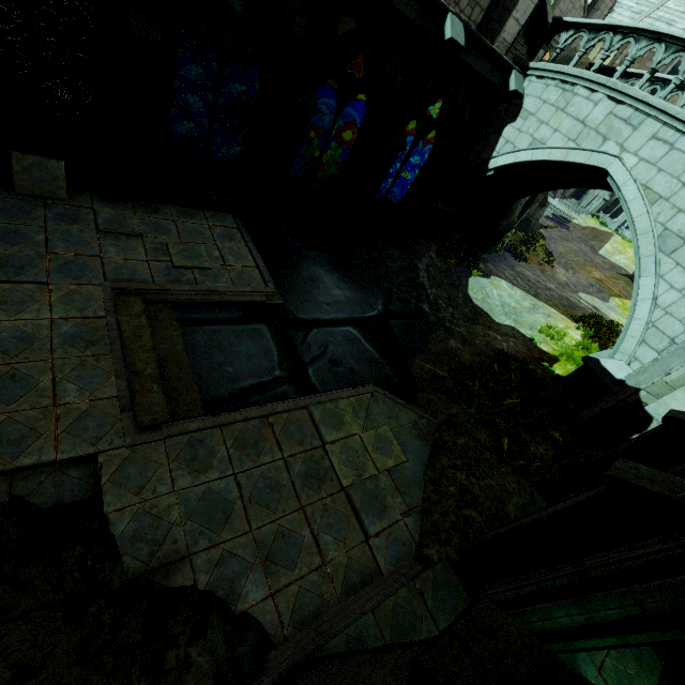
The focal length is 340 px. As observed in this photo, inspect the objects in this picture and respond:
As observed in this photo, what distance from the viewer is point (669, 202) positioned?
8.27 m

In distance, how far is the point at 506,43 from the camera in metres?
11.4

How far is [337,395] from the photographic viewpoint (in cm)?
689

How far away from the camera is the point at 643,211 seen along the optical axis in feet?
28.3

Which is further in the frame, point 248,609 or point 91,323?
point 91,323

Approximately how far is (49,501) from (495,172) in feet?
45.3

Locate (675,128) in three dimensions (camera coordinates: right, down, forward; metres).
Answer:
(7.89, -5.05, 8.10)

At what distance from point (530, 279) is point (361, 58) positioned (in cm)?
1898

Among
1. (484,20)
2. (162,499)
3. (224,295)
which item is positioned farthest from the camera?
(484,20)

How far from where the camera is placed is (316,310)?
8938mm

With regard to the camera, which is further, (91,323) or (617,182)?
(617,182)

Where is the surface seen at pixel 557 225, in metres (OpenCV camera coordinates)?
(20.87, -11.40, 33.31)

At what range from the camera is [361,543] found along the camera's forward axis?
520 cm

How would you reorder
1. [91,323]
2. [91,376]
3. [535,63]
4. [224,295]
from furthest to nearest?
[535,63], [224,295], [91,323], [91,376]

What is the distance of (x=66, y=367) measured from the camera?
4.96m

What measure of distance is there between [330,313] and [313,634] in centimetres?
661

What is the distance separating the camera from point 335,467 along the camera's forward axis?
5816 millimetres

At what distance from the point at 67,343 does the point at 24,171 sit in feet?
13.5

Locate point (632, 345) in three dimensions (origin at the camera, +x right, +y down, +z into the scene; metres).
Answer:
(7.61, 0.07, 9.00)

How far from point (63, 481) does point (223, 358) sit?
120 inches

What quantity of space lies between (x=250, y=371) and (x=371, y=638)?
14.8 ft

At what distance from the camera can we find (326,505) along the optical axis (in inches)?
210

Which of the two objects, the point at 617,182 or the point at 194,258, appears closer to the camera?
the point at 194,258
